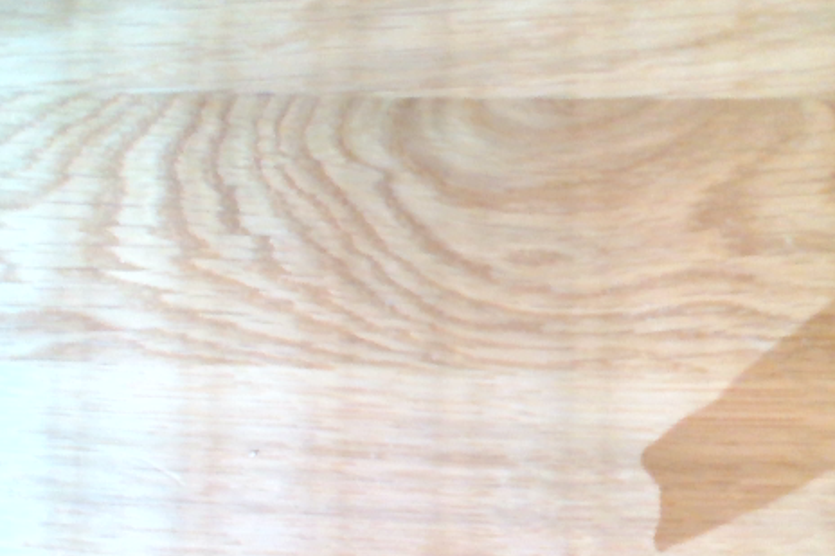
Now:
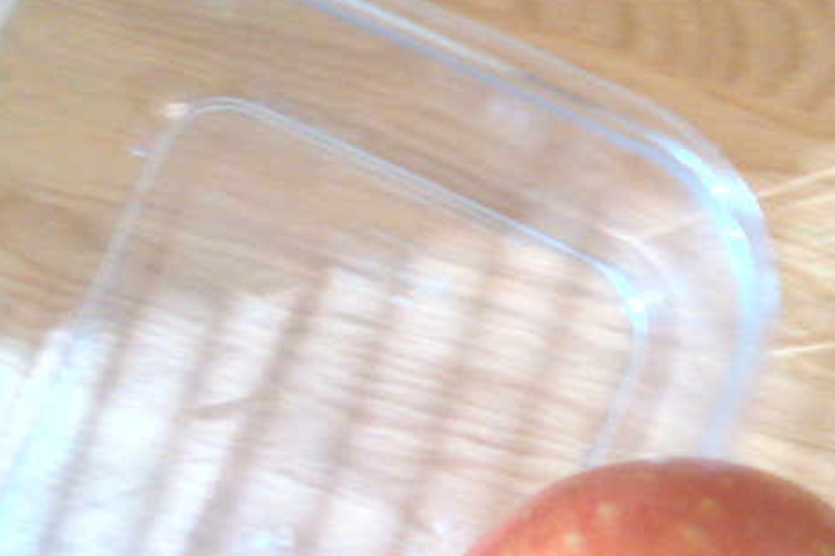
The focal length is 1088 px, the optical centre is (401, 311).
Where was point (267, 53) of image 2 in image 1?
out of view
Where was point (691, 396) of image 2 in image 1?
out of view
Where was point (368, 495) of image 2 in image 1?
out of view
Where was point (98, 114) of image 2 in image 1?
out of view
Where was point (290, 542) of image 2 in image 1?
out of view
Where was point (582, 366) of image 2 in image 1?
out of view
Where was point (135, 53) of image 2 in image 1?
out of view
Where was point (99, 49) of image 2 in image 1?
out of view
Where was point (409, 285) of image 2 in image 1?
out of view
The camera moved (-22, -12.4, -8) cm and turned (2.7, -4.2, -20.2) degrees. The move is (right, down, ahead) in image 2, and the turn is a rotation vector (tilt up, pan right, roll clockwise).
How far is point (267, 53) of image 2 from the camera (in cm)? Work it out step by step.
Match in image 1: out of view, so can't triangulate
Estimated depth ≈ 32.0 cm
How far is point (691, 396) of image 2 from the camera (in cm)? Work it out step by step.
Match in image 1: out of view, so can't triangulate
Estimated depth ≈ 30.5 cm
